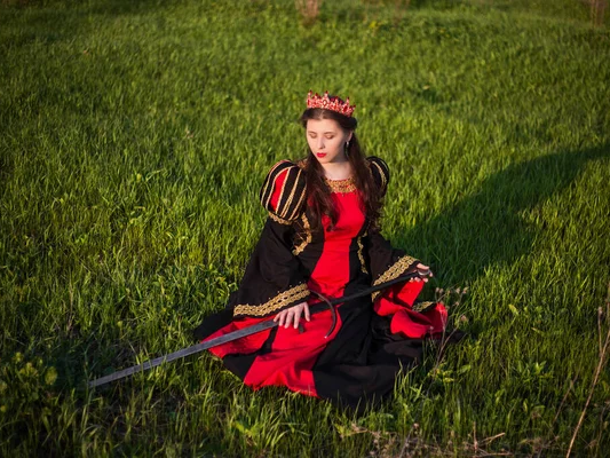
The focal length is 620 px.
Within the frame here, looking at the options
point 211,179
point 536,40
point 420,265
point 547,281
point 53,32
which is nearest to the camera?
point 420,265

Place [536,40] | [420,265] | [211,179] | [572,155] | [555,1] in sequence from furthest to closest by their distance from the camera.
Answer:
1. [555,1]
2. [536,40]
3. [572,155]
4. [211,179]
5. [420,265]

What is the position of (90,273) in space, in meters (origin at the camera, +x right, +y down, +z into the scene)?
(-1.33, 0.27, 3.88)

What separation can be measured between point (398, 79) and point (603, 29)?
5.63 meters

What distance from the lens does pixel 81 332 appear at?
3.39m

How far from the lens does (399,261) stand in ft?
11.6

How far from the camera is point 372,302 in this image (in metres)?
3.65

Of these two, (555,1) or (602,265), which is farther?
(555,1)

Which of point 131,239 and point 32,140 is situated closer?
point 131,239

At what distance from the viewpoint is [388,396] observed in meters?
3.11

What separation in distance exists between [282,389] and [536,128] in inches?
210

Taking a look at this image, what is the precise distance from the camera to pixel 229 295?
12.5 feet

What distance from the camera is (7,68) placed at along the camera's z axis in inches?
290

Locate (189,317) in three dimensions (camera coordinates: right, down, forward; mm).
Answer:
(-678, 520, 3635)

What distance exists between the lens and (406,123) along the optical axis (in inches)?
280

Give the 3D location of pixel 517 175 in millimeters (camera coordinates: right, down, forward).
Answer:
(2053, -513, 5914)

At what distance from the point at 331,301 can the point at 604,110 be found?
622cm

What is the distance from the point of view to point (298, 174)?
10.7 feet

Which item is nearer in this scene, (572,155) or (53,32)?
(572,155)

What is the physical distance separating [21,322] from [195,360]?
39.9 inches

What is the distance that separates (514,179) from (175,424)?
417 cm

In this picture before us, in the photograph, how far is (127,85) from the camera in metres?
7.43

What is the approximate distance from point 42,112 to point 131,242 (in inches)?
104
